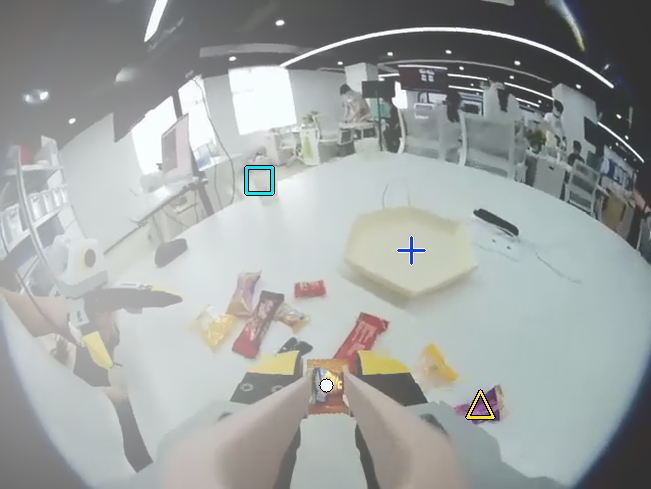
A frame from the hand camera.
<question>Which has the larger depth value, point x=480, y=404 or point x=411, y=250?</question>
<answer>point x=411, y=250</answer>
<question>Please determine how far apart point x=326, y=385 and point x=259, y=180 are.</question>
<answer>54.2 cm</answer>
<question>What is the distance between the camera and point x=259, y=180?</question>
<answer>53.8 cm</answer>
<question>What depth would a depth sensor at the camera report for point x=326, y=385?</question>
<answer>10.4 cm</answer>
